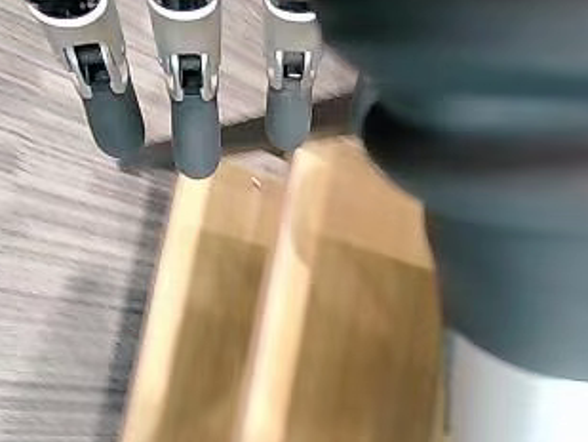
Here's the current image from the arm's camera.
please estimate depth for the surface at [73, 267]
55.7 cm
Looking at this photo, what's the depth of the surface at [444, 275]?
6.5 cm
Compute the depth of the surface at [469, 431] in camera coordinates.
7.0 cm
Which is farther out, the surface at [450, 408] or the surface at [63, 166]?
the surface at [63, 166]
